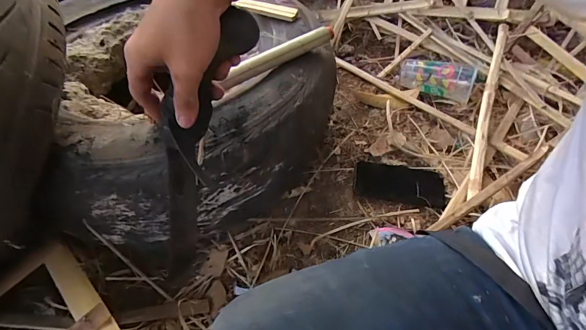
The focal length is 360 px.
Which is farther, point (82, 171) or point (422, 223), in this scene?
point (422, 223)

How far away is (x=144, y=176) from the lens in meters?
0.420

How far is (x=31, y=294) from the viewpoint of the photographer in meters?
0.505

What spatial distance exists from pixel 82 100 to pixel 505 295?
62.5 centimetres

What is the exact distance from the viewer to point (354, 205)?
0.624m

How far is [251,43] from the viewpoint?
319 mm

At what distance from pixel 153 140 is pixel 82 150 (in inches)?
3.29

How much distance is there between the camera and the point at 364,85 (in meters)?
0.850

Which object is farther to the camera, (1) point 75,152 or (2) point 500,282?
(1) point 75,152

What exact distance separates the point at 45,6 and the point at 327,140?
485mm

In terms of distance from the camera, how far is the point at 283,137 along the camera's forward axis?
1.610 ft

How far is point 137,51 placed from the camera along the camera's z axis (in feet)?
0.928

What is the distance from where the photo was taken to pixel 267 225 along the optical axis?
1.931 feet

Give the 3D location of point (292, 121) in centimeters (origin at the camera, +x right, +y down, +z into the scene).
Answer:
(0.0, -5.9, 49.0)

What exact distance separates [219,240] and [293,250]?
0.120 m

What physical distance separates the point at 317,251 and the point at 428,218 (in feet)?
0.672

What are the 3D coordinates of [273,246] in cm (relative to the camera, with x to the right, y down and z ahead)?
(-3.1, 12.8, 56.7)

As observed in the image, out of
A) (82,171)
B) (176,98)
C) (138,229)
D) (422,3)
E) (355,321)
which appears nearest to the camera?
(176,98)

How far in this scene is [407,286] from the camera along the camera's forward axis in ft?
1.200

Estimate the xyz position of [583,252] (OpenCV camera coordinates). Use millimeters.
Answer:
(200, 60, 248)

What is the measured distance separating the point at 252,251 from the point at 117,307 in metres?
0.203

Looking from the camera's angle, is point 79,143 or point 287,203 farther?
point 287,203

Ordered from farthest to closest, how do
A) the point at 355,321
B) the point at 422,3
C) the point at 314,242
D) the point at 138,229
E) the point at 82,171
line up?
the point at 422,3 > the point at 314,242 > the point at 138,229 > the point at 82,171 > the point at 355,321
